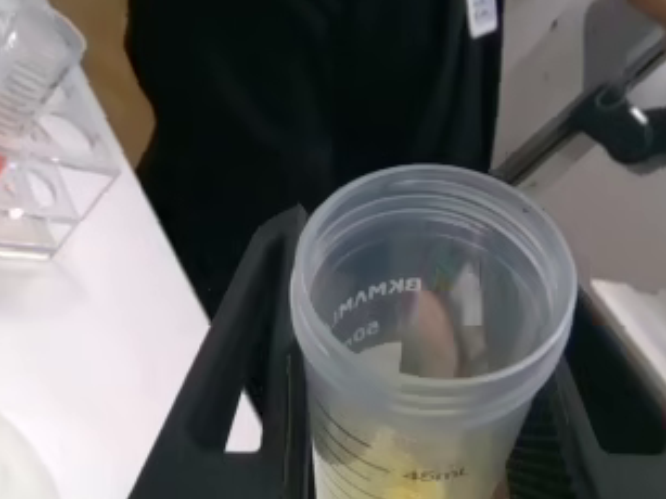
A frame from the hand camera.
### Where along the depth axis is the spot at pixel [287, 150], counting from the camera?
approx. 616 millimetres

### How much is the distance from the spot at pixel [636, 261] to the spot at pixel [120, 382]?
approx. 3017 millimetres

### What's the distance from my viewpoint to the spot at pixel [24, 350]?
approx. 333 millimetres

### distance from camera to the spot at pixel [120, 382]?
approx. 360 millimetres

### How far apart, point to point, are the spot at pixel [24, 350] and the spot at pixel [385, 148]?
approx. 406 millimetres

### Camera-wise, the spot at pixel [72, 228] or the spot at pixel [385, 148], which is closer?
the spot at pixel [72, 228]

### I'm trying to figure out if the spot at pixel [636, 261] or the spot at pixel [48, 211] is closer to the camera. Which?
the spot at pixel [48, 211]

